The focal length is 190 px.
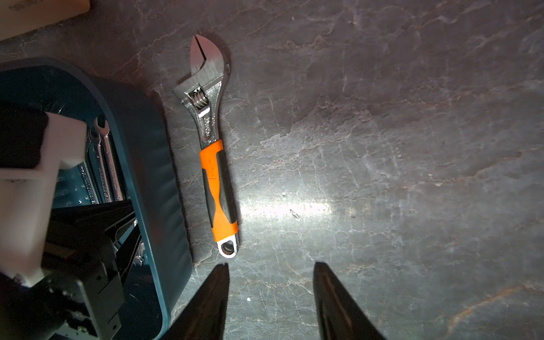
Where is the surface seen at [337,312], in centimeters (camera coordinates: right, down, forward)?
(2.3, 4.6, 6.5)

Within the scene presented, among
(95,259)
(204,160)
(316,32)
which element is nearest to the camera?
(95,259)

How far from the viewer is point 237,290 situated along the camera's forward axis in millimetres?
235

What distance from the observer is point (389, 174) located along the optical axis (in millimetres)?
169

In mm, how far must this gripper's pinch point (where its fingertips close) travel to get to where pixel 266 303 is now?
173

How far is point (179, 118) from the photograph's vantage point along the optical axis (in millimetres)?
192

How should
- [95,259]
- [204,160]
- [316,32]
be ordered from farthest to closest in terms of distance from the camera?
[204,160], [316,32], [95,259]

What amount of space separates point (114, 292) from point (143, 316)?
0.10m

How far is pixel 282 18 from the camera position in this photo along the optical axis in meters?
0.15

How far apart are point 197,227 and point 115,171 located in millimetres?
110

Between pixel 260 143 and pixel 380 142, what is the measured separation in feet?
0.34

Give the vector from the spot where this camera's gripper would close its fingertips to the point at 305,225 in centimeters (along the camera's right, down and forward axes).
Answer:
(3.7, 0.5, 10.1)

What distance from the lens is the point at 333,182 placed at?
0.18m

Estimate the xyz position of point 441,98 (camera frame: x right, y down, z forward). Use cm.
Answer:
(13.4, -5.0, 14.8)

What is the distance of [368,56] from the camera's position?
150mm

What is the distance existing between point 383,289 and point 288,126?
187 mm

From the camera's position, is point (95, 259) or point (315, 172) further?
point (315, 172)

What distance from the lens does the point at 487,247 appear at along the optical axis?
170 millimetres

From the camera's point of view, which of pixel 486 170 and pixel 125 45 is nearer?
pixel 486 170

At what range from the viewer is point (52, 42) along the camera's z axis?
0.20 m

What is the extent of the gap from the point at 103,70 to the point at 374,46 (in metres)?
0.26

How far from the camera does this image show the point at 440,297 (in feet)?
0.62

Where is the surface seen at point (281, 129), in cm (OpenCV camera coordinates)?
(1.2, -3.2, 17.6)

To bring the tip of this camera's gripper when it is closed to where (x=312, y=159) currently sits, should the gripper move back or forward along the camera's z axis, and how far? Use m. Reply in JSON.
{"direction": "forward", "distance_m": 0.083}

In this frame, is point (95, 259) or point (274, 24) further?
point (274, 24)

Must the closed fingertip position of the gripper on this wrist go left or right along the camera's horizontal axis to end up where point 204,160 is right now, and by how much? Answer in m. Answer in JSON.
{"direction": "left", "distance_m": 0.062}

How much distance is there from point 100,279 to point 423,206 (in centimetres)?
25.8
